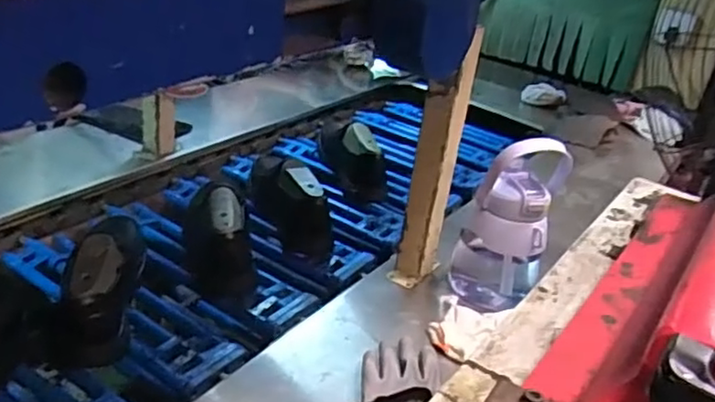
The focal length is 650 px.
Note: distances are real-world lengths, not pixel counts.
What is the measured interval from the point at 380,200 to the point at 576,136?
569 mm

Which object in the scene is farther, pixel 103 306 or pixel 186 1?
pixel 103 306

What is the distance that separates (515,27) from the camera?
2.051 m

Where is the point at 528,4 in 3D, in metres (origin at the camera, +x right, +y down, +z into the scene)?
(0.519, -0.600, 2.009)

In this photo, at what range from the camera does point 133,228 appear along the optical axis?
879 mm

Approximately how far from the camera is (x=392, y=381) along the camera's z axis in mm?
666

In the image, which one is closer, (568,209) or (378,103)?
(568,209)

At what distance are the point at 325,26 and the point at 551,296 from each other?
1.060 feet

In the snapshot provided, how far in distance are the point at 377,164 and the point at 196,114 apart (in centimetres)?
78.8

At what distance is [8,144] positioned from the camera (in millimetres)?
1065

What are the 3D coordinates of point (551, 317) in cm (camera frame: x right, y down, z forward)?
(17.2, 10.3, 57.5)

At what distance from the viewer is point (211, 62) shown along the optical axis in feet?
1.532

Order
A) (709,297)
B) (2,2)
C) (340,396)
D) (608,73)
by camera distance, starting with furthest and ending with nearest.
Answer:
(608,73) → (340,396) → (709,297) → (2,2)

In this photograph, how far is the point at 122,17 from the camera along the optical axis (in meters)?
0.393

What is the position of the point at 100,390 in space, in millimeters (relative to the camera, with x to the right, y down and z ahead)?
(-271, 200, 665)

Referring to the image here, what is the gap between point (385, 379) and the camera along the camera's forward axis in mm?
667

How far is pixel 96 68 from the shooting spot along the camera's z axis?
1.274 feet

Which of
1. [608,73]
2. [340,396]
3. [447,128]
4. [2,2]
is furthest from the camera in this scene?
[608,73]

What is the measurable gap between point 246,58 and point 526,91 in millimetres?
1302

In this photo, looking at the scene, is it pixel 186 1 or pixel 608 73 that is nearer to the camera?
pixel 186 1

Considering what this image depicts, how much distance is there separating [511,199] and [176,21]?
0.479 m

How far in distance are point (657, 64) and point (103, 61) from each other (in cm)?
170.8

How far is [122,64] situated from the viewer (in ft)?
1.326
